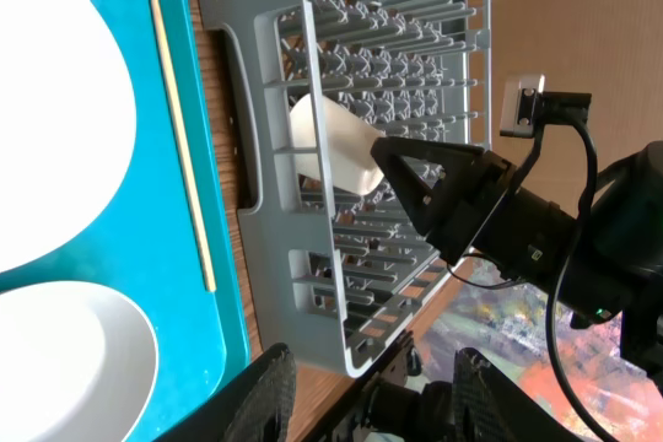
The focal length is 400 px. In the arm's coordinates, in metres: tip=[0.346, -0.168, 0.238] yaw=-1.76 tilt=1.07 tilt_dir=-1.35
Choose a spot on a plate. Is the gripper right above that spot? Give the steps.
Plate: at (70, 350)
Where the gripper would land: (7, 259)
Gap right in the image ≈ 0.031 m
Gap up in the image ≈ -0.066 m
Image right, in the arm's axes = (cos(yaw), sin(yaw)) = (cos(-1.76), sin(-1.76)) = (-0.188, -0.982)
Image up, in the arm's axes = (-sin(yaw), cos(yaw)) = (0.982, -0.188)
Move = gap right × image right + gap up × image up = 0.031 × (-0.188, -0.982) + (-0.066) × (0.982, -0.188) = (-0.071, -0.018) m
Target = tip + move = (0.346, -0.168) + (-0.071, -0.018) = (0.275, -0.186) m
Distance to move = √((-0.071)² + (-0.018)²) = 0.073 m
Lined up (within 0.02 m)? 0.073 ≥ 0.02, so no
